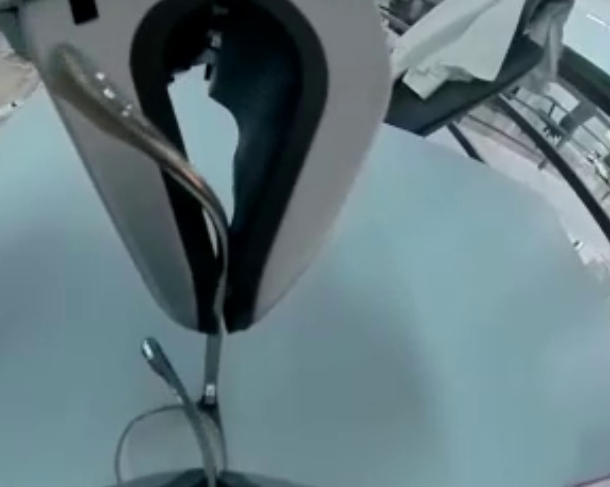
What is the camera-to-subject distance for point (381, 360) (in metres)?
0.208

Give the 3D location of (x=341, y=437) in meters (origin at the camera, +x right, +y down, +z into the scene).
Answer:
(0.025, 0.107, 0.163)

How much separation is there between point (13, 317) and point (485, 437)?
323 millimetres

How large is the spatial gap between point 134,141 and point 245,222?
0.043 m

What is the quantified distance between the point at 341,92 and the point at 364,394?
162 mm

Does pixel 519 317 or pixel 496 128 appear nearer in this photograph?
pixel 519 317

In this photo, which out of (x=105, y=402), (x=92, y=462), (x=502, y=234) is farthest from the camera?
(x=502, y=234)

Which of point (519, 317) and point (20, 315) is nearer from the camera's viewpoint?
point (20, 315)

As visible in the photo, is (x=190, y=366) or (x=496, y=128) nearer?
(x=190, y=366)

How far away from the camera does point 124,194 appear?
0.298 ft

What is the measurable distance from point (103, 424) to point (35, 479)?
4.5cm

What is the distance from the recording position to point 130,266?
0.602 feet

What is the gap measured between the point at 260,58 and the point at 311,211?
64 mm

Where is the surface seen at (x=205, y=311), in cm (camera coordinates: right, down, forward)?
(-3.3, 2.2, 10.2)

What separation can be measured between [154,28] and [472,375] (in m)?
0.280

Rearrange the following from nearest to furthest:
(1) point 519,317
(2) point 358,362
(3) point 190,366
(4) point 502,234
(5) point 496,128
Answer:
(3) point 190,366 < (2) point 358,362 < (1) point 519,317 < (4) point 502,234 < (5) point 496,128

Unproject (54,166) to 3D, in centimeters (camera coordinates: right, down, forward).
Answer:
(-20.1, -7.5, 21.8)

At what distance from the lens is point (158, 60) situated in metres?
0.092

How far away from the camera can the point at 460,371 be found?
0.228 m

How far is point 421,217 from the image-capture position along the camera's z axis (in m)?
0.342

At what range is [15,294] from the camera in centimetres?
14.2

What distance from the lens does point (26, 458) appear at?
0.092 meters

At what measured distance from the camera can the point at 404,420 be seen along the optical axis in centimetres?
18.5
